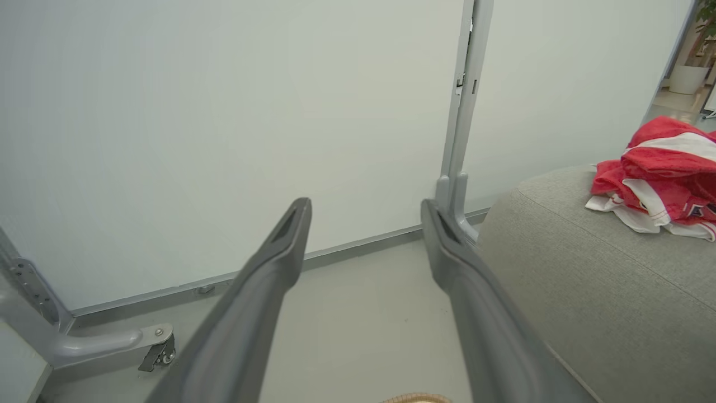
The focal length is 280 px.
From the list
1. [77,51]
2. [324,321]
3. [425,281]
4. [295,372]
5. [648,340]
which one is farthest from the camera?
[425,281]

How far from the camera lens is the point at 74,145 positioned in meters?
0.43

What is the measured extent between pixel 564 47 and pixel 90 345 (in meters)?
1.27

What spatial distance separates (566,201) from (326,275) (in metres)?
0.57

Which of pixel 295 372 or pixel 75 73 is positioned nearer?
pixel 75 73

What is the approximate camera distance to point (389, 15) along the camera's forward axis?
532 millimetres

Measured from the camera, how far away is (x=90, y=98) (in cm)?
41.1

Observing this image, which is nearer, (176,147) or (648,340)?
(648,340)

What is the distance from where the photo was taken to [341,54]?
1.745 ft

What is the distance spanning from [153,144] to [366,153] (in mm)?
422

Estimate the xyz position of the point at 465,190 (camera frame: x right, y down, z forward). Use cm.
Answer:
(31.6, -0.8, 81.4)

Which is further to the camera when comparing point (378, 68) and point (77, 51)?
point (378, 68)

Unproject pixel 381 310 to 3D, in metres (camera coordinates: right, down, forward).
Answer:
(0.055, 0.279, 0.649)

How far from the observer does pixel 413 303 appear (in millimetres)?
669

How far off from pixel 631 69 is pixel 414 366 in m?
1.15

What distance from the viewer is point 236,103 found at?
499 millimetres

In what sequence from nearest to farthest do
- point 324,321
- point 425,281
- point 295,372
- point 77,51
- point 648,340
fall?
point 648,340
point 77,51
point 295,372
point 324,321
point 425,281

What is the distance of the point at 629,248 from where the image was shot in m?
0.36

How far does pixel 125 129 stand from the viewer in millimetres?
448

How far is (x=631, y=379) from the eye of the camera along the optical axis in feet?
1.10

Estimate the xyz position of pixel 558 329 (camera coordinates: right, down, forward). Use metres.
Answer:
(0.323, 0.222, 0.432)

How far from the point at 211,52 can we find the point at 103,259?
46.0cm

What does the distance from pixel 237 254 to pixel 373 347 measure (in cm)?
37.0
